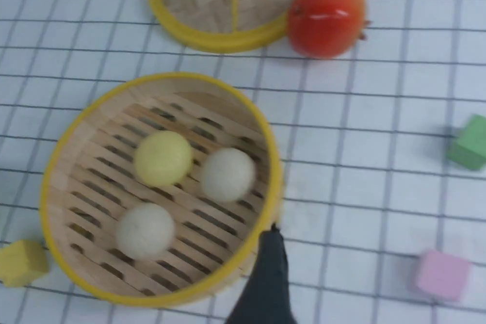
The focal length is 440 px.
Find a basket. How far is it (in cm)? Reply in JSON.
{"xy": [186, 104], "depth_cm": 45.5}
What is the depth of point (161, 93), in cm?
46.3
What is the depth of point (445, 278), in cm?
33.8
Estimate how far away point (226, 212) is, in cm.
41.2
